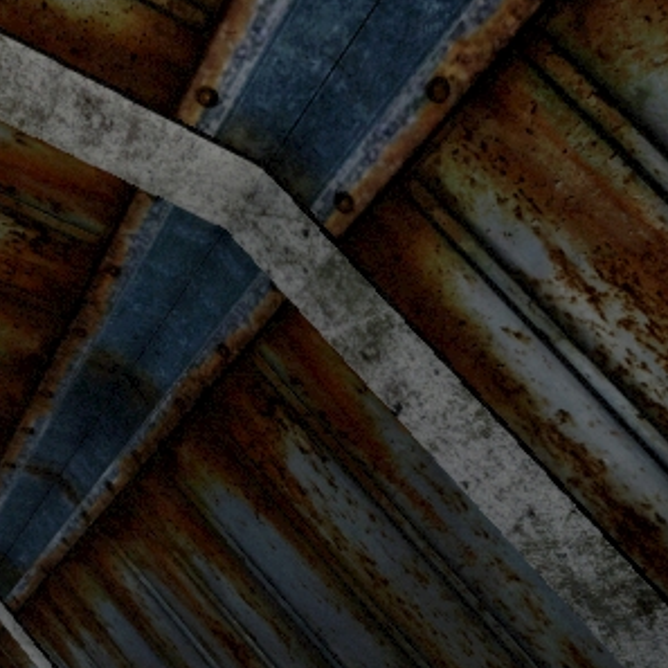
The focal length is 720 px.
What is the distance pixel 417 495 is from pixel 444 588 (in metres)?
0.29

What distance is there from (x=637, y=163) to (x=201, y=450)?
4.73 feet

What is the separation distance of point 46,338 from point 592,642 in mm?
1699

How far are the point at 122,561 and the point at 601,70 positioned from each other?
2385mm

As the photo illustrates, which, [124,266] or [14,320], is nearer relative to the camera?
[124,266]

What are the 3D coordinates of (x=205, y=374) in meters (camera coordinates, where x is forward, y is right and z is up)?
(2.06, -0.38, -0.12)

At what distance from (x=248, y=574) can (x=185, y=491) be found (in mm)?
351

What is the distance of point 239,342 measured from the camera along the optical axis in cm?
194

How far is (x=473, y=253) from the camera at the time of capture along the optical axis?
151 cm

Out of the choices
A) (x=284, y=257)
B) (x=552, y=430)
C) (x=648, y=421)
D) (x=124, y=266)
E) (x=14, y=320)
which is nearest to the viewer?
(x=648, y=421)

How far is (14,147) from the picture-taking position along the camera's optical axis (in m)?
1.63

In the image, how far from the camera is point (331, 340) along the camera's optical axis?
1.75 m

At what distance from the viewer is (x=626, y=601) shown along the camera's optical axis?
5.34ft

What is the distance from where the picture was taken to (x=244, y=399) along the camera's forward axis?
2019 millimetres

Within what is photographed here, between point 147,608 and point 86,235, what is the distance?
1.72 meters

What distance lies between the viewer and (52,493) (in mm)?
2855

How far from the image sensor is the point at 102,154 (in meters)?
1.62

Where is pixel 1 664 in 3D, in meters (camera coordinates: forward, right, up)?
(4.15, -2.12, -2.10)

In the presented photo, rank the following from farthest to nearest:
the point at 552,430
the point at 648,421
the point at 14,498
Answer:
the point at 14,498, the point at 552,430, the point at 648,421

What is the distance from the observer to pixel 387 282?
1.63 metres

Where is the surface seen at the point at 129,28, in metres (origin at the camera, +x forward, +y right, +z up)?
(1.43, -0.42, 0.60)

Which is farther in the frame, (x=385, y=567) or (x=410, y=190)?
(x=385, y=567)

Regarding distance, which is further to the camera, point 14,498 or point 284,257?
point 14,498
